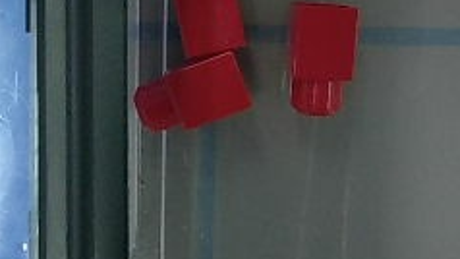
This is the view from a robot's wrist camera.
The width of the red block near 323,33 is three centimetres.
Taking its longest dimension, the red block near 323,33 measures about six centimetres.
